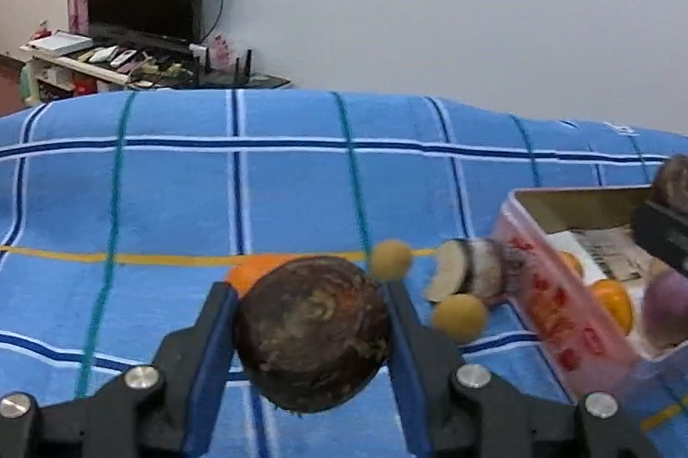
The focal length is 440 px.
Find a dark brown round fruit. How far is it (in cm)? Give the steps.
Pixel: (313, 328)
Opposite edges: (243, 365), (384, 301)
Size in the image = √((384 − 243)² + (365 − 301)²) = 155 px
Actual size ≈ 3.8 cm
Depth = focal length × actual size ÷ size in the image = 440 × 3.8 ÷ 155 = 10.8 cm
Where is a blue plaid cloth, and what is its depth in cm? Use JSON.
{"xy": [222, 174], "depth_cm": 28.0}
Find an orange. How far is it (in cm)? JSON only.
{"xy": [616, 296], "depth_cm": 20.1}
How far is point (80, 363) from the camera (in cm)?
17.4
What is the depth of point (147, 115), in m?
0.29
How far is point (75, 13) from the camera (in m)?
1.97
